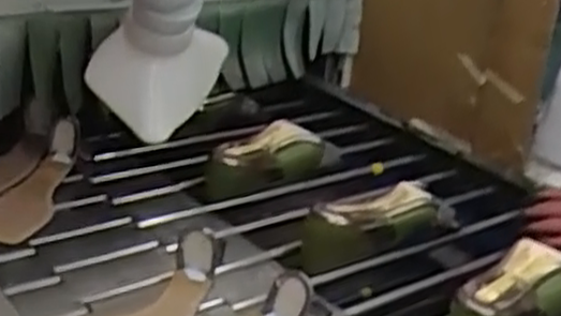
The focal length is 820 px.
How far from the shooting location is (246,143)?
1163 millimetres

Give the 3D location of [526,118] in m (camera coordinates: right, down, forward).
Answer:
(0.353, -0.057, 1.198)

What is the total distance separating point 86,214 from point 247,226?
203mm

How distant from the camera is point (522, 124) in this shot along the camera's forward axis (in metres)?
1.198

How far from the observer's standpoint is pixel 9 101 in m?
1.041

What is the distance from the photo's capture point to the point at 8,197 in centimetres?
101.7

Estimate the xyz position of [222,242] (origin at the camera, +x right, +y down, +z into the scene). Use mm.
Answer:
(-68, 99, 962)

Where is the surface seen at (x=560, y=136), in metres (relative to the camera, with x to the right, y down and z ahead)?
(0.402, -0.031, 1.201)

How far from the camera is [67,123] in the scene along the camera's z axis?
1.116 m

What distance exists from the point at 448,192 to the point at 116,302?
60.6 centimetres

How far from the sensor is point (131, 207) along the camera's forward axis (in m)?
1.045

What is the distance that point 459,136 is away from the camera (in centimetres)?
126.0

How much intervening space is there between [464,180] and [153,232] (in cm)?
54.3

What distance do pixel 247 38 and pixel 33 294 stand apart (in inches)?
24.10

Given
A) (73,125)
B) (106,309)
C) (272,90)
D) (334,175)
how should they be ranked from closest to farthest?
(106,309)
(73,125)
(334,175)
(272,90)

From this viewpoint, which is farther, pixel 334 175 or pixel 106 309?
pixel 334 175

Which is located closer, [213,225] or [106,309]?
[106,309]

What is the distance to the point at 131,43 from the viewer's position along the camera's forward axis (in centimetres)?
93.6

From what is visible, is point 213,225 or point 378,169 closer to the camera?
point 213,225

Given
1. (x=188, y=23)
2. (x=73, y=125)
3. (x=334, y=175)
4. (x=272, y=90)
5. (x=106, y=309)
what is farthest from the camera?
(x=272, y=90)

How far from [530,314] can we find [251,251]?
1.049 ft

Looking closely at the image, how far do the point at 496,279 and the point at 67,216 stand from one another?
1.670ft

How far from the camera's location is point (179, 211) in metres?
1.043
